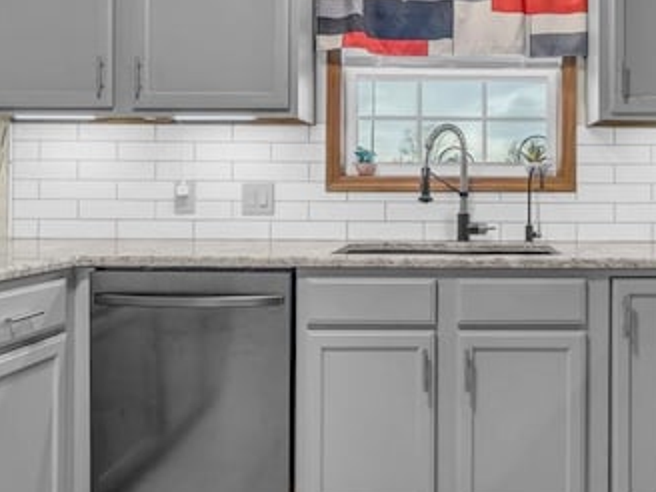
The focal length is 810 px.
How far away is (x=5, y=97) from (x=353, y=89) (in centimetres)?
124

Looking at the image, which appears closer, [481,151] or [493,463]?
[493,463]

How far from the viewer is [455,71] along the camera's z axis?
3160mm

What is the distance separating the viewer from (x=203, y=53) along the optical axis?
9.38 feet

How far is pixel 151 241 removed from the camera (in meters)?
3.19

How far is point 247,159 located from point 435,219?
0.76 metres

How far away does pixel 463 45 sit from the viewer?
3016mm

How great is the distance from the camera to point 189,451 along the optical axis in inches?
102

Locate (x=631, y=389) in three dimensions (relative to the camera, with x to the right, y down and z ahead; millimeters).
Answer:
(924, 438, 2412)

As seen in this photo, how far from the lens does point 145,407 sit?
2608 millimetres

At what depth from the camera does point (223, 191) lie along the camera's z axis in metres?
3.20

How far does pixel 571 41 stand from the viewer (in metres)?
2.90

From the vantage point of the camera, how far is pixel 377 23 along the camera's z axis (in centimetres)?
303

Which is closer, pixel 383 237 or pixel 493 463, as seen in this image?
pixel 493 463

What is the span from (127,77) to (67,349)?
95 centimetres

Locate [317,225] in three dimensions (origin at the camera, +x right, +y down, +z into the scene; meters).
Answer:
(-0.04, -0.08, 3.17)

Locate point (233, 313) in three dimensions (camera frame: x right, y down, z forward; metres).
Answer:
(-0.28, 0.20, 2.56)

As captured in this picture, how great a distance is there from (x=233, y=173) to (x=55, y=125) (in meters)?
0.71

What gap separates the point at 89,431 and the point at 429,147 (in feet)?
5.06

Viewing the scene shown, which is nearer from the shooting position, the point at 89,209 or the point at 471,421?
the point at 471,421

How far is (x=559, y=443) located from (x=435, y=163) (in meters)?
1.20
